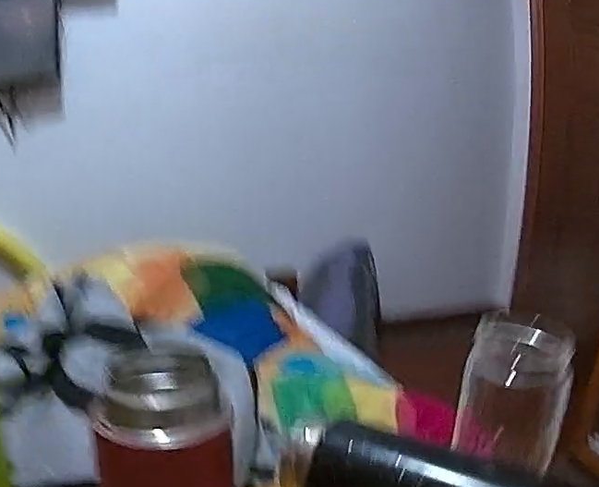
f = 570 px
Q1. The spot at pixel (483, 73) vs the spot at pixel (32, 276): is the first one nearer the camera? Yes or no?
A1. No

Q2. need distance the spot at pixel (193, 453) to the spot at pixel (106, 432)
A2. Straight line: 0.04 meters.

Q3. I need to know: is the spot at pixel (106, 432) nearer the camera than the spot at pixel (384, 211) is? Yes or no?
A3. Yes

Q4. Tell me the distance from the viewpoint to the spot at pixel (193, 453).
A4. I'd estimate 0.20 meters.

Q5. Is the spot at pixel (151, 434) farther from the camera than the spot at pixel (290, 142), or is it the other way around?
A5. Farther: the spot at pixel (290, 142)

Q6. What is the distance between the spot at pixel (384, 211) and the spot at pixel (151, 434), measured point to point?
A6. Estimated: 2.04 meters.

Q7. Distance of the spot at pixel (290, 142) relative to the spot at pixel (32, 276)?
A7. Straight line: 0.96 meters.

